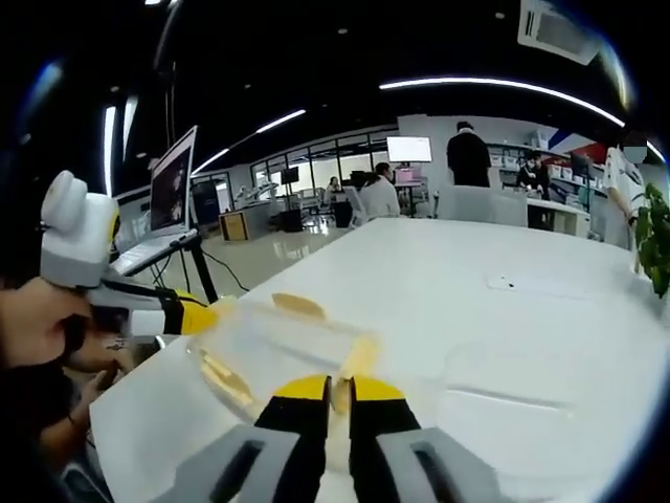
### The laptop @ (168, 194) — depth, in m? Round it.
roughly 0.41 m

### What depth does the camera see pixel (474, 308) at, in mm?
roughly 283 mm

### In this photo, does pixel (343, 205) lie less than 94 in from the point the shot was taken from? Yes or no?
no

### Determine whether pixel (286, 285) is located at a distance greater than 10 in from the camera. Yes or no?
yes

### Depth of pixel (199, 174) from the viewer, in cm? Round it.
roughly 439 cm

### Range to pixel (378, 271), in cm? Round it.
roughly 46 cm

